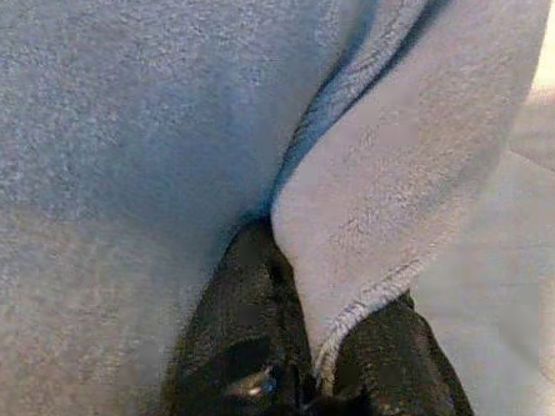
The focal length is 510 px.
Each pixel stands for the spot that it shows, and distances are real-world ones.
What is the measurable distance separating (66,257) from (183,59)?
30 millimetres

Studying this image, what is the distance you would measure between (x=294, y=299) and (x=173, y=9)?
42 millimetres

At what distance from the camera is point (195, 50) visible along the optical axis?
0.069m

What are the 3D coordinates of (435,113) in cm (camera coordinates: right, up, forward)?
(2.4, 1.4, 7.8)

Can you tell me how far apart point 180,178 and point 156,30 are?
22 mm

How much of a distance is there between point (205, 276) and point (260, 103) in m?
0.029

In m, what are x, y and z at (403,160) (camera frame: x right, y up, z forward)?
(0.018, 0.007, 0.076)

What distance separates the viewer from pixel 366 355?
63 millimetres

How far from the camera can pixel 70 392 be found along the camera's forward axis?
0.063 meters

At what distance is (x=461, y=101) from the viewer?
78 millimetres

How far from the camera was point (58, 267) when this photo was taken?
64 millimetres

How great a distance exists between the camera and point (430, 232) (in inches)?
2.90

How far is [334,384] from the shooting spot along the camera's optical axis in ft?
0.214

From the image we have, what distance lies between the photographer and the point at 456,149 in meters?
0.077

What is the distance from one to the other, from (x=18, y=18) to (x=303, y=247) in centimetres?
4.8

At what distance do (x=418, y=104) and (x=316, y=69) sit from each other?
0.054 ft

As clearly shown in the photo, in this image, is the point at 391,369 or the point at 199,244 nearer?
the point at 391,369

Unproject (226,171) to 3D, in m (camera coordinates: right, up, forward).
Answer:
(-0.008, 0.006, 0.082)

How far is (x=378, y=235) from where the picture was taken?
0.073 metres
